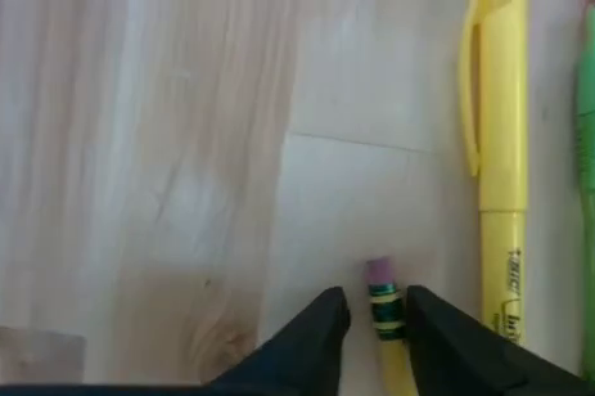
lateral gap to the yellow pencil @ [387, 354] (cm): right: 0.2
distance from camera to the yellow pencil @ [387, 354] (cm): 9.8
